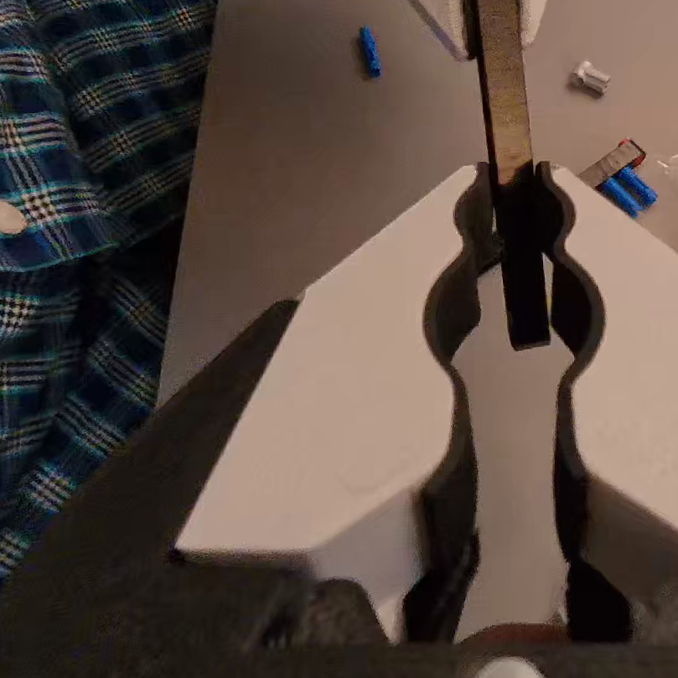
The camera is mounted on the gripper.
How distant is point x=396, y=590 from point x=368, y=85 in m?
0.229
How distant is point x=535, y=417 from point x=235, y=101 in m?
0.171
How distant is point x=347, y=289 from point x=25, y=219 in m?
0.120
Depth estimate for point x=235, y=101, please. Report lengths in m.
0.277
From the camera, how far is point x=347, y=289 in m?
0.098
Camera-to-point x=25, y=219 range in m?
0.189
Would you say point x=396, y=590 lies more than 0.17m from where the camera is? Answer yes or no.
no
